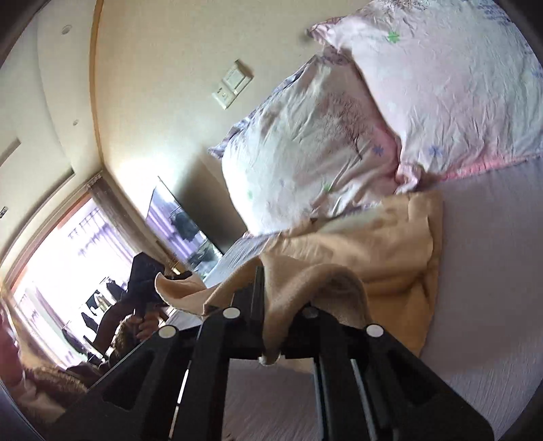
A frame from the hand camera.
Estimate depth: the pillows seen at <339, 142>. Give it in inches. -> roughly 14.6 inches
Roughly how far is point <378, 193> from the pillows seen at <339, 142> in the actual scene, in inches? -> roughly 4.8 inches
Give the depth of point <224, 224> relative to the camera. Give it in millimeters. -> roughly 1080 millimeters
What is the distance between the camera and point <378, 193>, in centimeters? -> roughly 35.6 centimeters
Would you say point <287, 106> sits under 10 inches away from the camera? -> no
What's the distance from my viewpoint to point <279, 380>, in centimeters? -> roughly 18.2 centimeters
